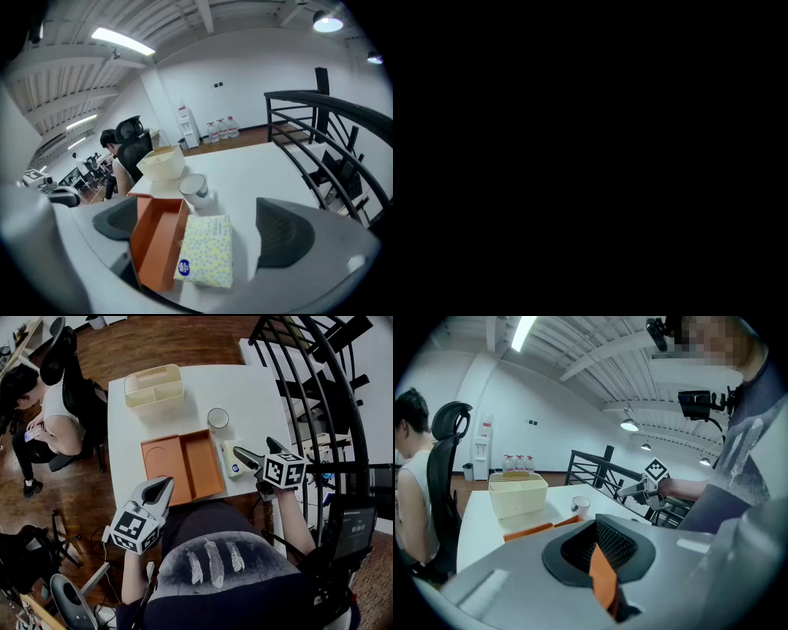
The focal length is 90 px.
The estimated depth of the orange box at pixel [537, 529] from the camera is 0.20 m.
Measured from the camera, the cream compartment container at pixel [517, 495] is 0.25 m away.
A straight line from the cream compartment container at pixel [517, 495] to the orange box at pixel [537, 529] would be 0.13 m long.
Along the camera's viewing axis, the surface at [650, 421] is 3.54 m out.
